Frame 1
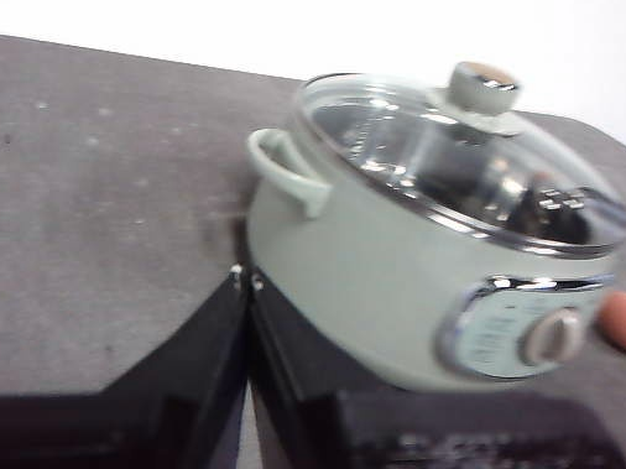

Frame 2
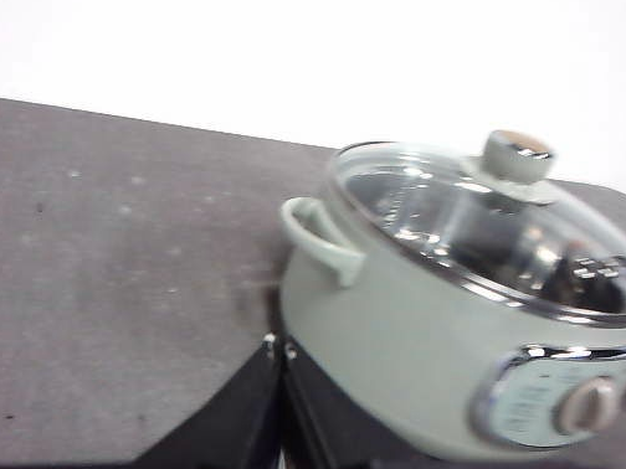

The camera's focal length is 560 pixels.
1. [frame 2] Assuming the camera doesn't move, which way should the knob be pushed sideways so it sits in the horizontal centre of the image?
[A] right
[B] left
[B] left
